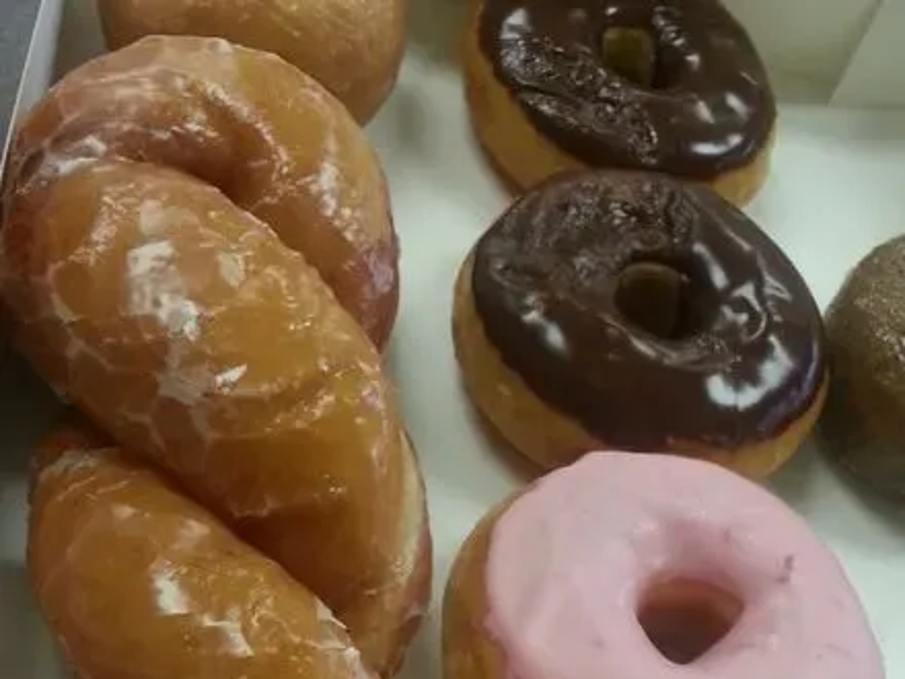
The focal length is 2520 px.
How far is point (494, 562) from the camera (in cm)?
53.4
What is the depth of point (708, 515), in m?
0.55
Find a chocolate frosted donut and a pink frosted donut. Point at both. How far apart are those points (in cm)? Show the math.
Chocolate frosted donut: pixel (640, 328), depth ~ 59.4 cm
Pink frosted donut: pixel (659, 663), depth ~ 52.5 cm
Difference across the image ~ 7.6 cm
Depth difference = 59.4 - 52.5 = 6.9 cm
Distance = sqrt(difference across the image**2 + depth difference**2) = sqrt(7.6**2 + 6.9**2) = 10.3 cm
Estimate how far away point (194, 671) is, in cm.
45.2
